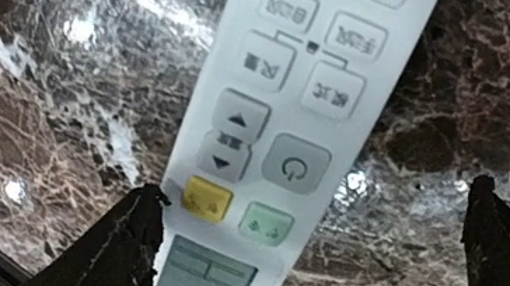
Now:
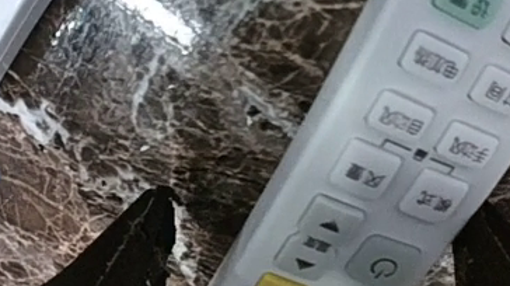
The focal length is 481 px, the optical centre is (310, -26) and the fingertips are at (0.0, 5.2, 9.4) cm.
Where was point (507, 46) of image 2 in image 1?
out of view
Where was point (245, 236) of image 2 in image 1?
[173, 143]
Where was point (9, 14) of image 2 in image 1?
out of view
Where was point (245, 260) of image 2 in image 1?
[175, 163]
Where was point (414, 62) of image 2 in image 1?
out of view
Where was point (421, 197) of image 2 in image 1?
[317, 90]
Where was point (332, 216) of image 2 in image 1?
[238, 109]
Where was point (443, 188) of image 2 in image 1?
[338, 81]
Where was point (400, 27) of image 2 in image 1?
out of view
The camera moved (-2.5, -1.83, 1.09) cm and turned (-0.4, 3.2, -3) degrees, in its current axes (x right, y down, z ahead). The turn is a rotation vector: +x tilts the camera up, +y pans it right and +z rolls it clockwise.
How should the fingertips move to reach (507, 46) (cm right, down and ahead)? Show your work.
In image 1: out of view, so can't triangulate
Depth by eye ~ 7.4 cm
Right of the camera ~ 3.3 cm
Down from the camera ~ 1.2 cm
Offset = (right, down, depth) - fingertips = (3.3, 1.2, 7.4) - (0.0, 5.2, 9.4) = (3.3, -4.0, -2.0) cm
Between the fingers? no
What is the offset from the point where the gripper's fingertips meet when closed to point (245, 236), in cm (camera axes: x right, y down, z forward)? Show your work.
In image 1: (173, 143)
Lens distortion: large, but it has little effect on this depth
Without the rotation = (173, 143) rotated by (0.4, -3.2, 3) degrees = (135, 134)
Shift in x = 135 - 245 = -110 px
Pixels from centre = 135 - 310 = -175 px
Depth = (focal length * move right - pixels from centre * move ahead) / shift = (481 * (-2.5) - (-175) * 1.09) / (-110) = (-1202.5 - (-190.75)) / (-110) = -1011.75 / (-110) = 9.2 cm
Right of the camera ~ -1.4 cm
Down from the camera ~ 5.6 cm
Offset = (right, down, depth) - fingertips = (-1.4, 5.6, 9.2) - (0.0, 5.2, 9.4) = (-1.4, 0.4, -0.2) cm
Between the fingers? yes
